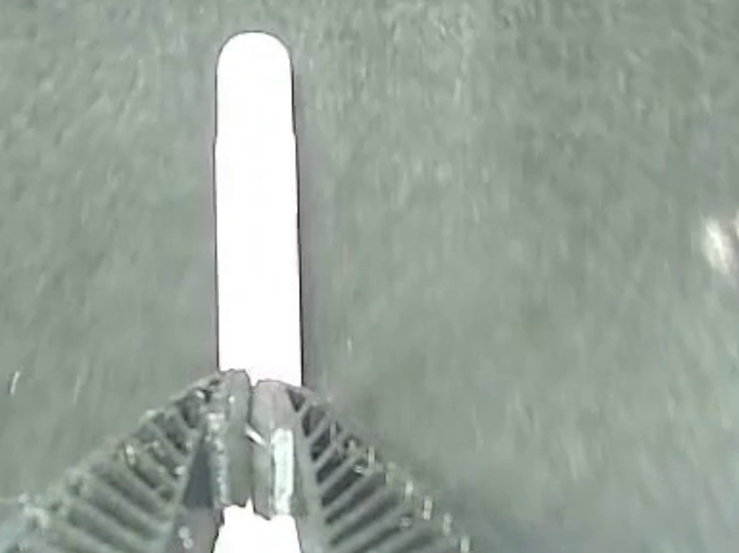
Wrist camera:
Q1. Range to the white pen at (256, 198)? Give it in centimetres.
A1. About 14.4 centimetres from the camera.

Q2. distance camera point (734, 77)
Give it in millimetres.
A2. I'd say 152 millimetres.

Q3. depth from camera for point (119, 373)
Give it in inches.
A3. Its depth is about 5.7 inches.

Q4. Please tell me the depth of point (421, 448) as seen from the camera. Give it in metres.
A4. Looks like 0.147 metres.

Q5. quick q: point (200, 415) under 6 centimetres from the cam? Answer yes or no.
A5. No

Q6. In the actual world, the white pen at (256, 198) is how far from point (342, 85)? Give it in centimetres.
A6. Around 2.5 centimetres, point to point.

